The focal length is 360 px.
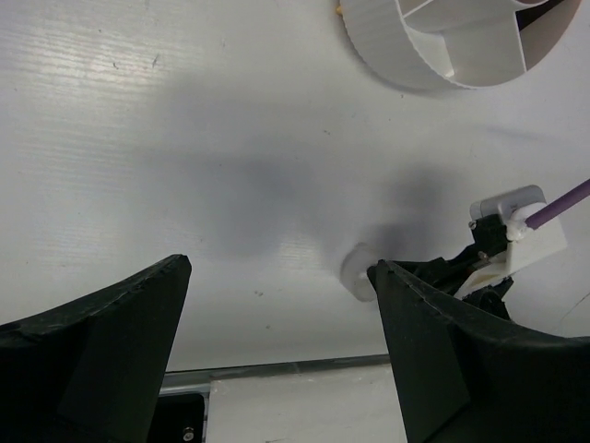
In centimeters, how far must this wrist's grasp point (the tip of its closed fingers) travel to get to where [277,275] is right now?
19.8

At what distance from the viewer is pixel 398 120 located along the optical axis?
12.92 inches

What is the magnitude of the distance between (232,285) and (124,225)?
107 mm

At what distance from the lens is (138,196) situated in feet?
0.927

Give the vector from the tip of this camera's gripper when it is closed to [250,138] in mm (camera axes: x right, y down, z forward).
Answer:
(-30, -86, 144)

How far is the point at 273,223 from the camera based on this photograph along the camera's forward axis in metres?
0.325

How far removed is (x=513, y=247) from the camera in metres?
0.211

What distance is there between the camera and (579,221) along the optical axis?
1.476ft

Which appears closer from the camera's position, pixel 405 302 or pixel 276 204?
pixel 405 302

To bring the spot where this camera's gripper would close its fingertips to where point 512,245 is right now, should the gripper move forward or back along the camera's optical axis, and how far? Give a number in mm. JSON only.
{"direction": "forward", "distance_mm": 62}

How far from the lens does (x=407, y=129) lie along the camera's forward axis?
334 millimetres

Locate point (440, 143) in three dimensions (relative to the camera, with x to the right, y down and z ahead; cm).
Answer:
(14.1, -7.9, 35.0)

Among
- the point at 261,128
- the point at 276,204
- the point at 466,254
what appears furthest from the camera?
the point at 276,204

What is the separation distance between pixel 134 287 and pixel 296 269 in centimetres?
24.8

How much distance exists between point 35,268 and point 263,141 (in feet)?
0.667

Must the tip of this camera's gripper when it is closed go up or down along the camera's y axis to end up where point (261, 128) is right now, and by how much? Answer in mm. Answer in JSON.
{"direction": "up", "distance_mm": 95}

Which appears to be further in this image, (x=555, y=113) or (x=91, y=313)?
(x=555, y=113)

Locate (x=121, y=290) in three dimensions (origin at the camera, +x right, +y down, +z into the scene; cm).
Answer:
(-5.0, 1.9, 10.4)

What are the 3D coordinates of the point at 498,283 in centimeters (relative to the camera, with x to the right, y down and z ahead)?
(14.8, 4.3, 26.2)

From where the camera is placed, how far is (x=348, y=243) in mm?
356

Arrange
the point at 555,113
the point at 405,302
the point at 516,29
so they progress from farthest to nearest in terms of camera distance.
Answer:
the point at 555,113
the point at 516,29
the point at 405,302

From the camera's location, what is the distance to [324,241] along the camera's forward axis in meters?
0.347

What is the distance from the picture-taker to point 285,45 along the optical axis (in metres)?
0.278

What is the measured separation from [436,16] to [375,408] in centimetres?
42.0

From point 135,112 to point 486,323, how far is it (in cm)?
26.4

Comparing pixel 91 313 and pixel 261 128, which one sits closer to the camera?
pixel 91 313

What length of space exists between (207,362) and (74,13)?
0.303m
